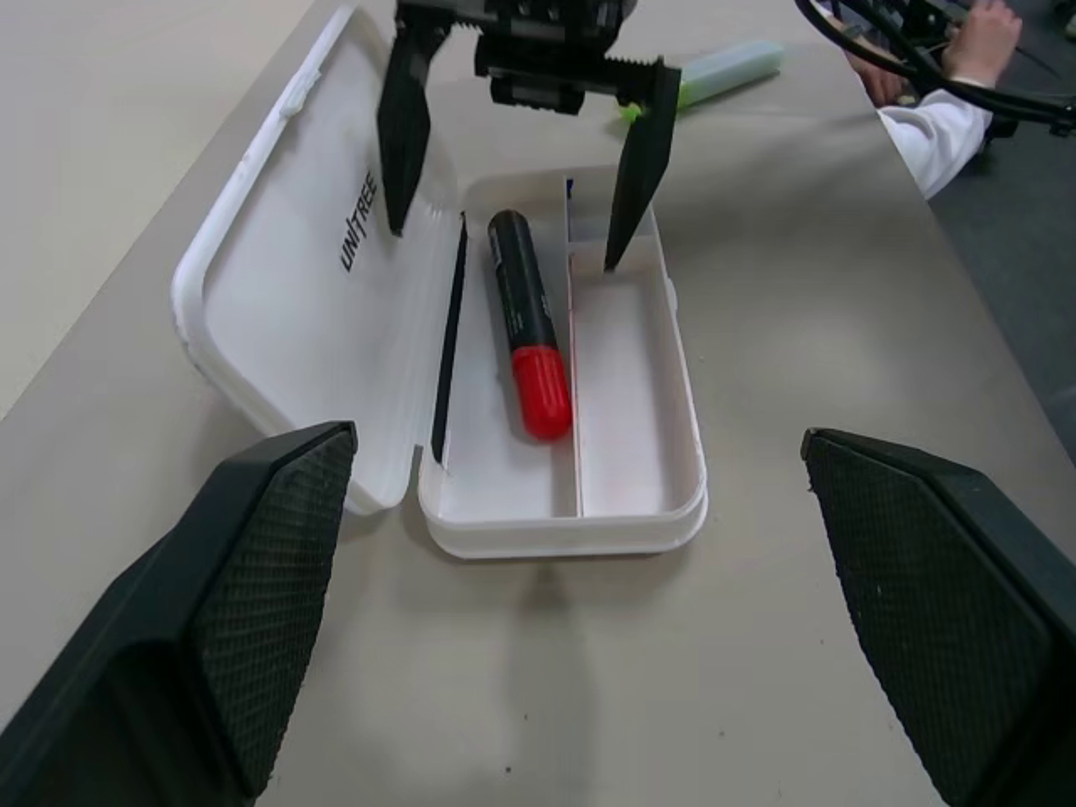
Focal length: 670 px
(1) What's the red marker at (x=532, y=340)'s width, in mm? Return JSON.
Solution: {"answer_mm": 16}
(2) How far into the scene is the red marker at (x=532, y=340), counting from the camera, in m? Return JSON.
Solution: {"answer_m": 0.233}
